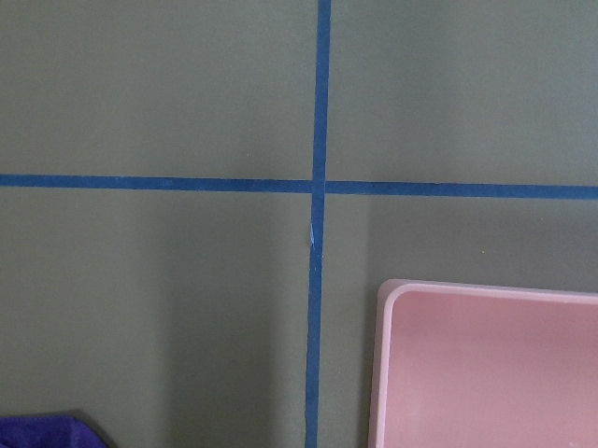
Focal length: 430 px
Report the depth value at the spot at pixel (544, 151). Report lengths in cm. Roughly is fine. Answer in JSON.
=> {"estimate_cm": 33}
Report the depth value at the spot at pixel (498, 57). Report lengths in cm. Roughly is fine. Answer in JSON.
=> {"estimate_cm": 33}
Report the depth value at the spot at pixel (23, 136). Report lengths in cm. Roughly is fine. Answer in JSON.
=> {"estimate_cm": 35}
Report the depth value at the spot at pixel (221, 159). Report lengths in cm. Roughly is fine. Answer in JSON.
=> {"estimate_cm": 34}
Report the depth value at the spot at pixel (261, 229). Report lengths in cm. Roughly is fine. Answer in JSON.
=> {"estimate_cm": 34}
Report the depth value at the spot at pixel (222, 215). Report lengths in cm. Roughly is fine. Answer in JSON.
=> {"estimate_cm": 34}
